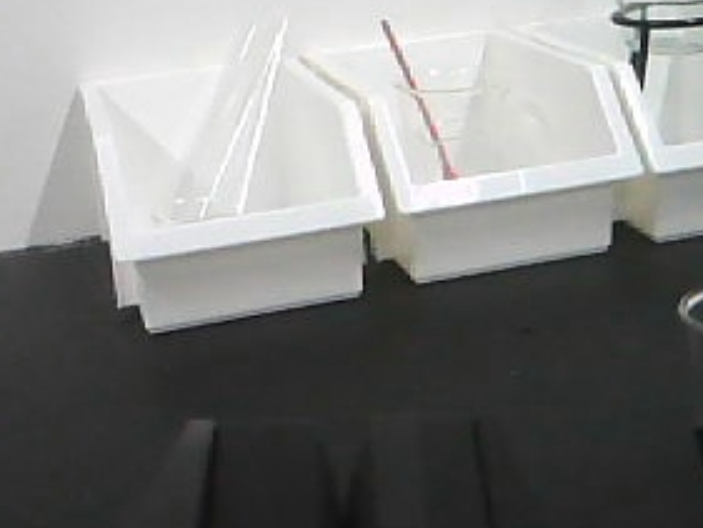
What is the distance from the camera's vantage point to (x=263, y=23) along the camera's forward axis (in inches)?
34.36

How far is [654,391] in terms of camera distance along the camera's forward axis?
0.59 metres

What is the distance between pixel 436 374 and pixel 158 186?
1.013ft

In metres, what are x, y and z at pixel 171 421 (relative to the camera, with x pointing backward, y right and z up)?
(-0.598, -0.086, -0.075)

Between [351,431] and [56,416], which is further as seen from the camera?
[56,416]

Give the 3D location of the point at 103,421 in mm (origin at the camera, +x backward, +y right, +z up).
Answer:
(-606, -120, -76)

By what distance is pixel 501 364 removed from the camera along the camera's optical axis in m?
0.63

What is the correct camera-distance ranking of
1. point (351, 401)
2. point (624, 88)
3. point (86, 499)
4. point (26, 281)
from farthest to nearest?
point (26, 281) > point (624, 88) > point (351, 401) > point (86, 499)

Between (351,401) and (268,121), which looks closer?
(351,401)

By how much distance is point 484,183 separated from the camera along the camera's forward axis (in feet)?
2.33

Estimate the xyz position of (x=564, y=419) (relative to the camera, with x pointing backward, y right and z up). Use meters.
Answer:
(-0.568, 0.097, -0.070)

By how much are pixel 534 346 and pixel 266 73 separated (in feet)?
1.06

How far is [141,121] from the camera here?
860 mm

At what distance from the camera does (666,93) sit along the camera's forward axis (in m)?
0.91

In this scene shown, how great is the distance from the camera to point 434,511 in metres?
0.10

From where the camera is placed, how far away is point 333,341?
0.67 meters

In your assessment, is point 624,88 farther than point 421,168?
No

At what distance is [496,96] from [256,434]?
2.620 ft

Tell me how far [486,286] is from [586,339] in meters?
0.09

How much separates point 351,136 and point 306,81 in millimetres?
98

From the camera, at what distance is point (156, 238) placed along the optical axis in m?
0.67

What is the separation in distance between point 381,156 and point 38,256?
27.8 centimetres

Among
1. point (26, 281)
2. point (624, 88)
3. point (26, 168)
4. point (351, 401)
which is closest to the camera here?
point (351, 401)
